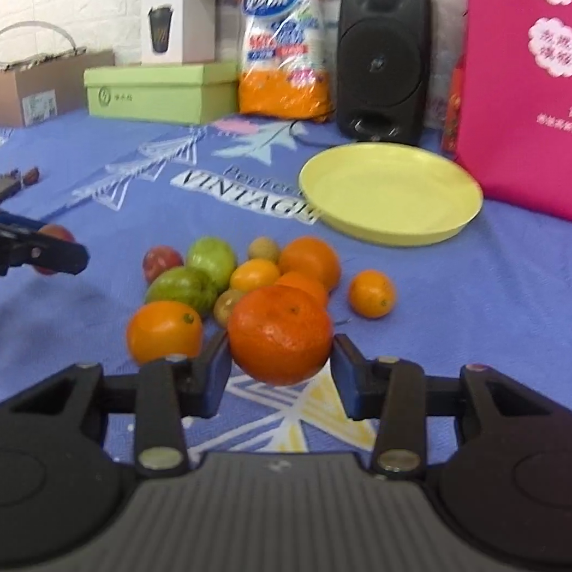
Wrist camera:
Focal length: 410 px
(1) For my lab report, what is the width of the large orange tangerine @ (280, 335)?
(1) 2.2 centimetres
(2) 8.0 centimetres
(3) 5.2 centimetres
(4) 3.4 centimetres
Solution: 4
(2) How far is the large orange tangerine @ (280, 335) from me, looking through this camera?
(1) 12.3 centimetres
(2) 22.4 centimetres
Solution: 1
